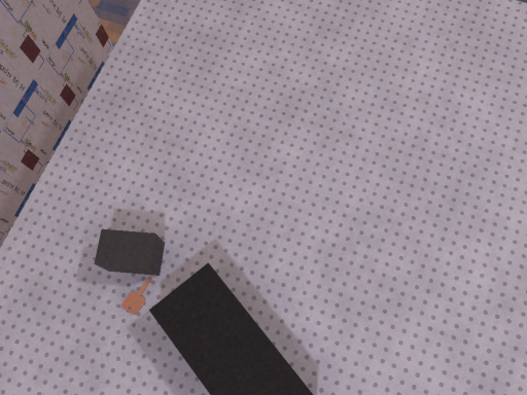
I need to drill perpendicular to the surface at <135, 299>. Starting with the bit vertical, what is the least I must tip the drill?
about 1 degree
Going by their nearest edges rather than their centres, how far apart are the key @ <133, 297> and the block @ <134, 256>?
about 4 mm
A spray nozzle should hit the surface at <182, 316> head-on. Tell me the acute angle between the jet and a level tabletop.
about 90 degrees
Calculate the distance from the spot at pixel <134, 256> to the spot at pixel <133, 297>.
about 61 mm
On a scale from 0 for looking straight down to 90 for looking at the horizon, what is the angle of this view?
about 19 degrees
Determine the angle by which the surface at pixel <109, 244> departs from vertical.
about 90 degrees
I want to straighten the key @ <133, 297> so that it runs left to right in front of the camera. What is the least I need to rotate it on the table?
about 57 degrees
